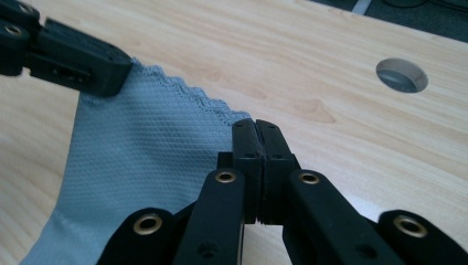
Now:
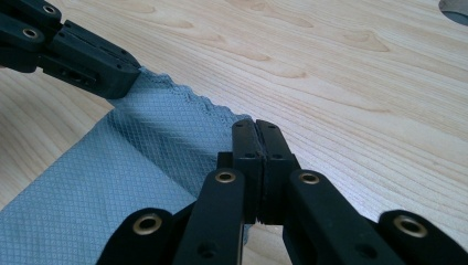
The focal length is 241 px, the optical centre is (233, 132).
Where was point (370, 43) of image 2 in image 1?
[318, 114]
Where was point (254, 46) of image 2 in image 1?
hidden
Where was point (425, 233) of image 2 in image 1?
on the gripper
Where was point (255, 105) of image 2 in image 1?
hidden
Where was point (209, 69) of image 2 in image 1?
hidden
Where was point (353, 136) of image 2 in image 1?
hidden
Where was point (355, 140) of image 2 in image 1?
hidden
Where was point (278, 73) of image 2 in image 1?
hidden
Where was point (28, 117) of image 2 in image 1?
out of view
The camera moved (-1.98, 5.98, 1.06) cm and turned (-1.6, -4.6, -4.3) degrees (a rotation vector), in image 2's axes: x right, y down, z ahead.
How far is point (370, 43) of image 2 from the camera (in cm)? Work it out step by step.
Same point in image 1: (318, 114)
Lens distortion: small
Corrected for the turn = (318, 114) rotated by (1.6, 4.6, 4.3) degrees = (342, 114)
Disparity in y = 114 - 43 = 71 px
Pixels from centre = 114 - 132 = -18 px
Depth = (focal length · move down - pixels from centre · move ahead) / disparity = (241 · 5.98 - (-18) · 1.06) / 71 = (1441.18 - (-19.08)) / 71 = 1460.26 / 71 = 20.6 cm
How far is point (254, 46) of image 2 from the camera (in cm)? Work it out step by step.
Same point in image 1: hidden, so can't triangulate
Depth ≈ 21.0 cm
